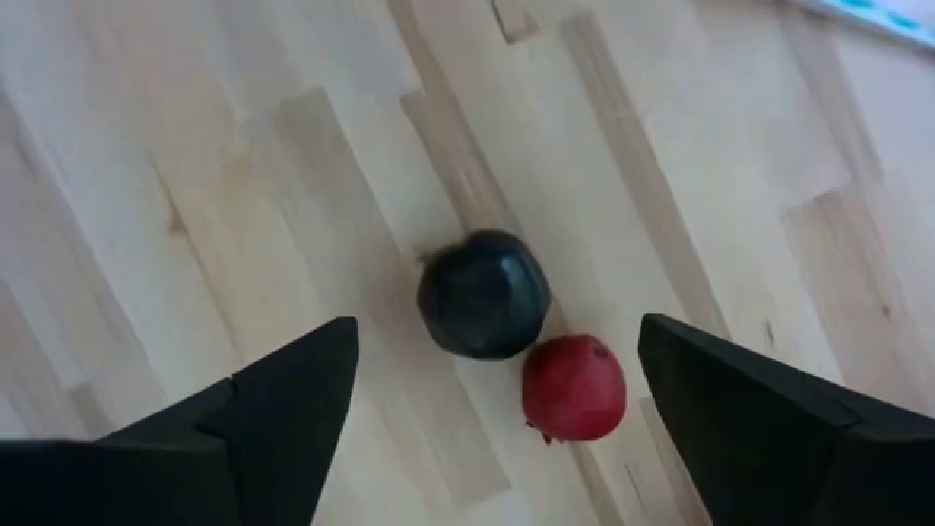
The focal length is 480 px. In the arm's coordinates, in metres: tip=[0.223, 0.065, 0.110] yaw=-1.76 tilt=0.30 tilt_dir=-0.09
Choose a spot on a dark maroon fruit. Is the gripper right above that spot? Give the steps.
Dark maroon fruit: pixel (485, 294)
Going straight down, the gripper lands at: (498, 294)
Offset right in the image ≈ -0.005 m
Offset up in the image ≈ 0.000 m
Image right, in the arm's axes = (cos(yaw), sin(yaw)) = (cos(-1.76), sin(-1.76)) = (-0.188, -0.982)
Image up, in the arm's axes = (-sin(yaw), cos(yaw)) = (0.982, -0.188)
Move = offset right · image right + offset up · image up = -0.005 · (-0.188, -0.982) + 0.000 · (0.982, -0.188) = (0.001, 0.005) m
New position = tip + move = (0.223, 0.065) + (0.001, 0.005) = (0.224, 0.070) m
Length of the move = √(0.001² + 0.005²) = 0.005 m
Lined up (within 0.02 m)? 0.005 < 0.02, so yes
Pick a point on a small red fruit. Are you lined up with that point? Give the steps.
Small red fruit: pixel (574, 386)
Going straight down, the gripper lands at: (498, 294)
Offset right in the image ≈ 0.031 m
Offset up in the image ≈ -0.038 m
Image right, in the arm's axes = (cos(yaw), sin(yaw)) = (cos(-1.76), sin(-1.76)) = (-0.188, -0.982)
Image up, in the arm's axes = (-sin(yaw), cos(yaw)) = (0.982, -0.188)
Move = offset right · image right + offset up · image up = 0.031 · (-0.188, -0.982) + (-0.038) · (0.982, -0.188) = (-0.043, -0.023) m
New position = tip + move = (0.223, 0.065) + (-0.043, -0.023) = (0.180, 0.042) m
Length of the move = √((-0.043)² + (-0.023)²) = 0.049 m
Lined up (within 0.02 m)? 0.049 ≥ 0.02, so no
